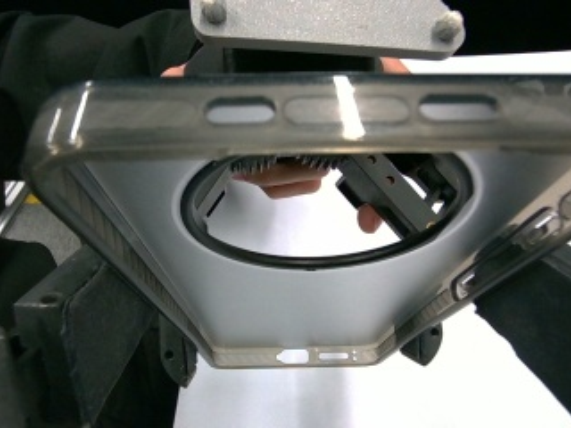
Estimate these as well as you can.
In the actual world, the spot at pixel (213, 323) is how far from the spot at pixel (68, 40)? 24.8 cm
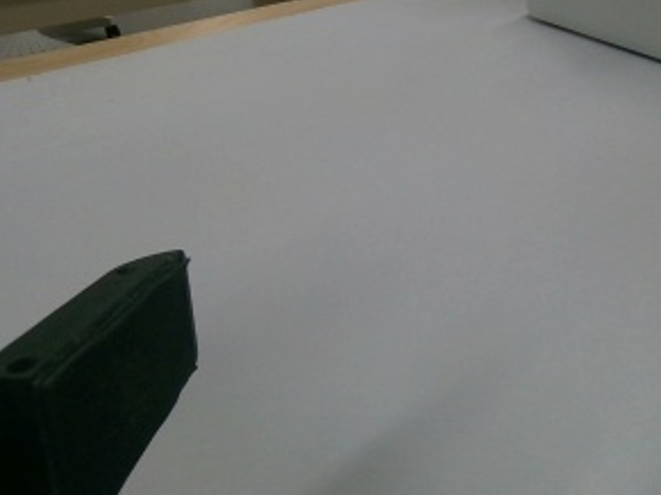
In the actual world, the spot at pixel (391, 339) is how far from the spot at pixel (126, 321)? 12.0 cm
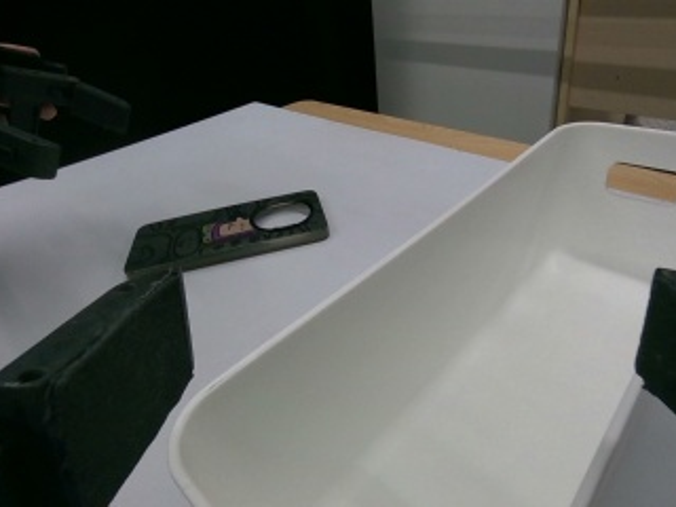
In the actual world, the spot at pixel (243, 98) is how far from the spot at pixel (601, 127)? 126.1 cm
